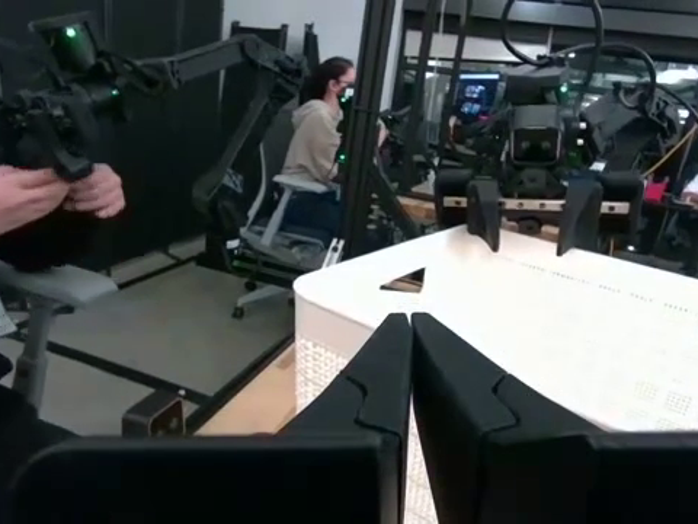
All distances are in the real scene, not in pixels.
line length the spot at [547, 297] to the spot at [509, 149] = 14 cm.
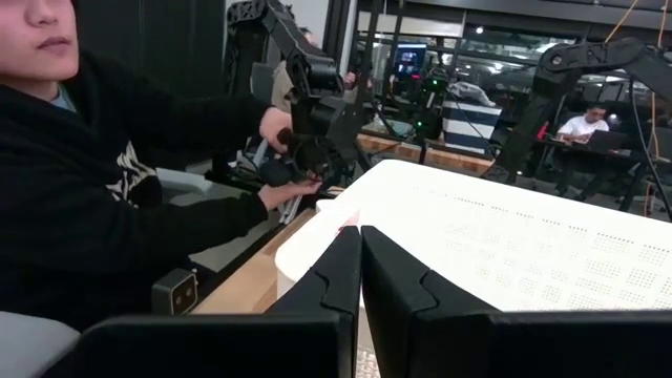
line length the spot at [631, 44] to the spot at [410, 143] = 108 cm.
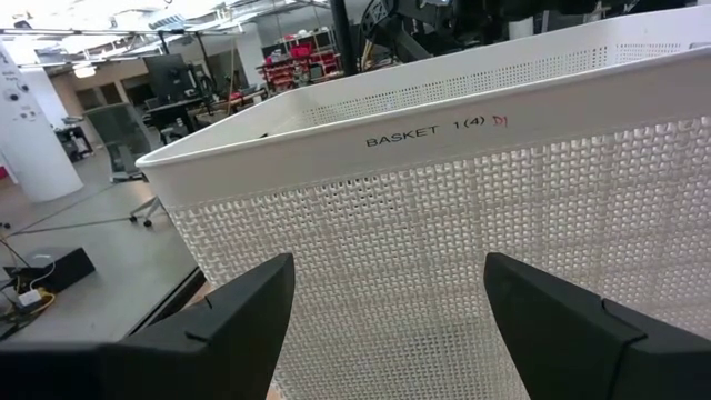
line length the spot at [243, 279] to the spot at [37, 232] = 489 cm.
